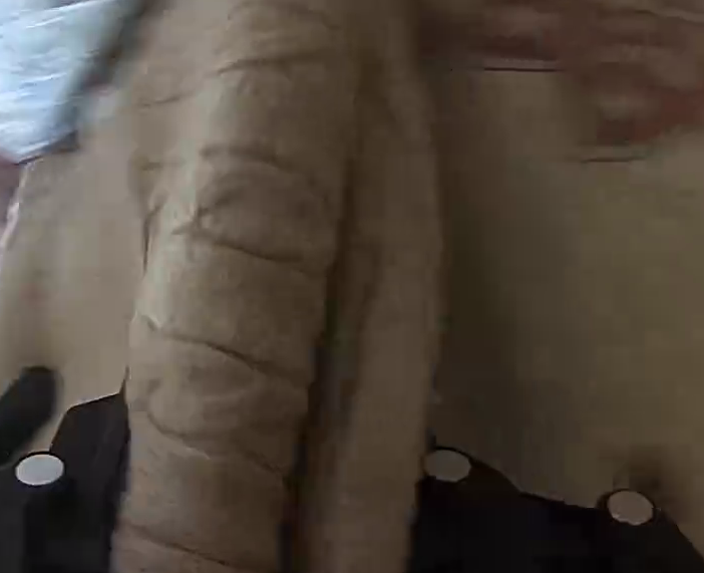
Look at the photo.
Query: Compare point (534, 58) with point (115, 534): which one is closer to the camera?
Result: Point (115, 534)
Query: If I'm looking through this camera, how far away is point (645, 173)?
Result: 0.102 metres
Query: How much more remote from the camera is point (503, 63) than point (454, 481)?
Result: 0.034 metres
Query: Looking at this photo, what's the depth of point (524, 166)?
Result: 0.115 metres
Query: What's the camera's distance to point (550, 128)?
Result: 0.114 metres
